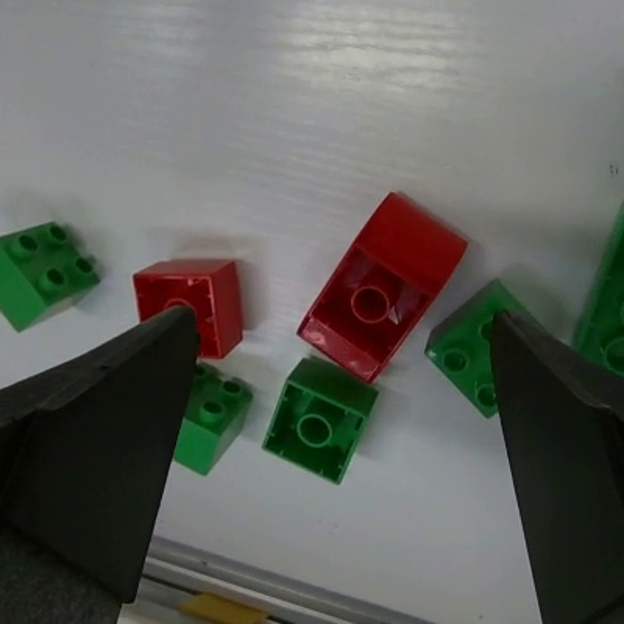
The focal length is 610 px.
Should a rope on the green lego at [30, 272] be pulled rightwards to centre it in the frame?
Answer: yes
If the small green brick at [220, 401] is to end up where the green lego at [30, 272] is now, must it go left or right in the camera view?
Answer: left
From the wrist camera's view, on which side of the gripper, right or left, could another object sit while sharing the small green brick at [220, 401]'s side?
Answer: left
